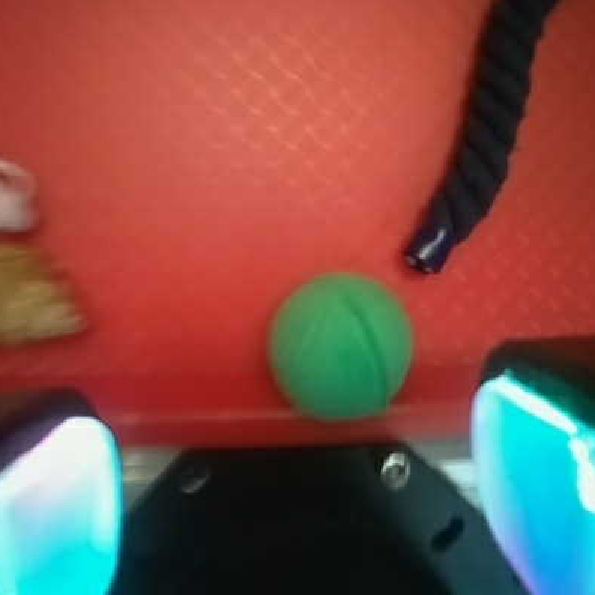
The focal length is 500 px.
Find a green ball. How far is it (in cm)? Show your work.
Location: (341, 344)
Edge pixels: (341, 274), (341, 420)
Apparent size = 420 − 274 = 146 px
Real size ≈ 4.2 cm
Depth = focal length × real size / apparent size = 500 × 4.2 / 146 = 14.4 cm
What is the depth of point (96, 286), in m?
0.157
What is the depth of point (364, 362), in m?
0.134
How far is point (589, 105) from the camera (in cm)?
17.2
